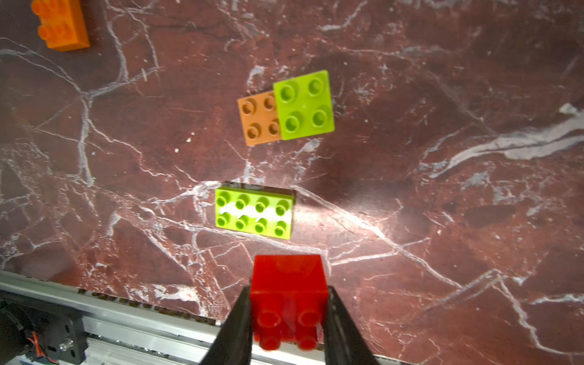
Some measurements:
Q: alignment move for the lime green square brick at pixel (303,105)? (in mm)
A: 8mm right / 70mm up
Q: Could you tell me how far to the left or right the tan brick at pixel (258,118) is from the fingers? (in mm)
A: 22mm left
Q: From the tips of the fingers, how far forward along the approach axis is the lime green oblong brick at pixel (255,212)? (in mm)
A: 71mm
Q: Is the lime green oblong brick at pixel (255,212) left or right of the gripper, and by how much? (in mm)
A: 26mm left
Q: In the gripper's own coordinates, how far up or down is the tan brick at pixel (258,118) from its approach axis? (in mm)
A: 58mm up
Q: How far is the fingertip position from the red brick at pixel (289,278)? (in mm)
A: 16mm
Q: How far does the arm still need to advance before the fingertips are even with the lime green square brick at pixel (303,105)? (in mm)
A: 63mm
Q: how far forward must the claw go to be level with the tan brick at pixel (258,118)
(in mm)
A: 86mm
